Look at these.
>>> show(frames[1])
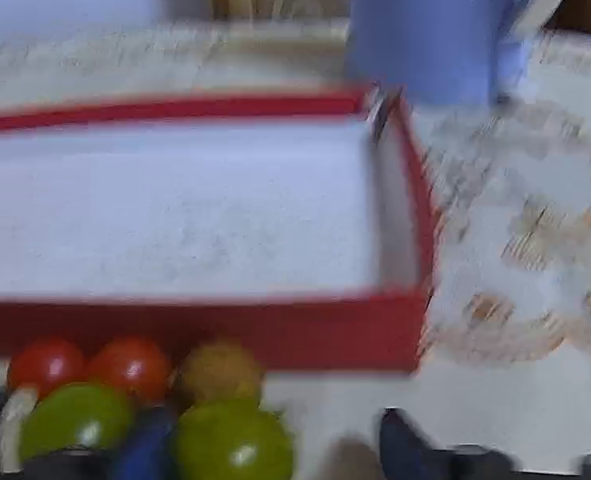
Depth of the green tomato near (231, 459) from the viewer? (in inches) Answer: 5.3
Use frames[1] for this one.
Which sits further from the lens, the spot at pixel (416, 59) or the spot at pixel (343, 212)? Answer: spot at pixel (416, 59)
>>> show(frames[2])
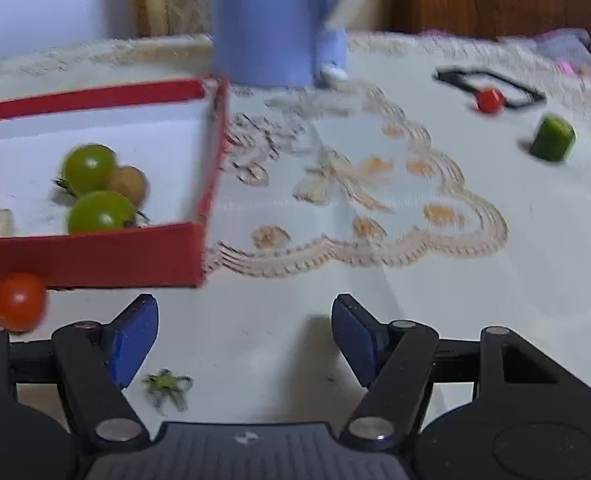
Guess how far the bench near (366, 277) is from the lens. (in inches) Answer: 7.7
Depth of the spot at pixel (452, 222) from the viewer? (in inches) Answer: 9.1
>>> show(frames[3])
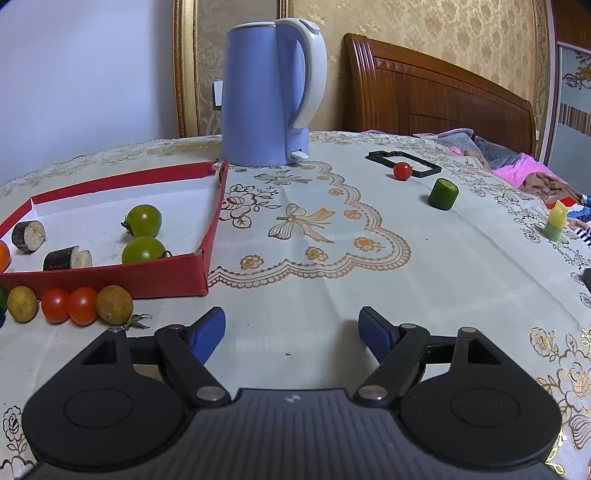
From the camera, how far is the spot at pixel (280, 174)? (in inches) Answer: 14.8
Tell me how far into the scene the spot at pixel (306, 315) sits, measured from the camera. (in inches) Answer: 6.6
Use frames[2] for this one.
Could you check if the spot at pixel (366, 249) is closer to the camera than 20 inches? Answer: yes
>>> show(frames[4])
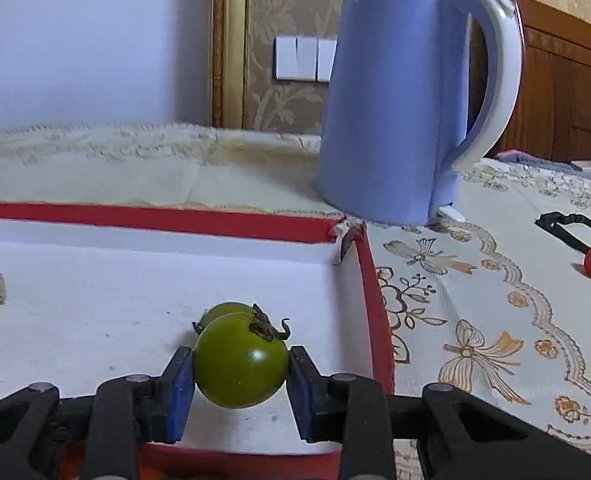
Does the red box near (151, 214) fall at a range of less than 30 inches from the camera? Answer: yes
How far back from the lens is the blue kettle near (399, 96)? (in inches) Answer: 14.1
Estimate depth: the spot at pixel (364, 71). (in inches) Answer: 14.3
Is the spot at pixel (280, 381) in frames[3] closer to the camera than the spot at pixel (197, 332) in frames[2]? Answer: yes
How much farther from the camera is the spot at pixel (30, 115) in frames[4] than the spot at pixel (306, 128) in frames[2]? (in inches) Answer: 21.0
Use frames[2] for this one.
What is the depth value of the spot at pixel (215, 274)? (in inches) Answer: 7.7
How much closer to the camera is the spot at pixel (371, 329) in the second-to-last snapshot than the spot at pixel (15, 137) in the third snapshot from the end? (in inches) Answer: 7.3
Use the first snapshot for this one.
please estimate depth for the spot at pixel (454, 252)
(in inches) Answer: 10.1
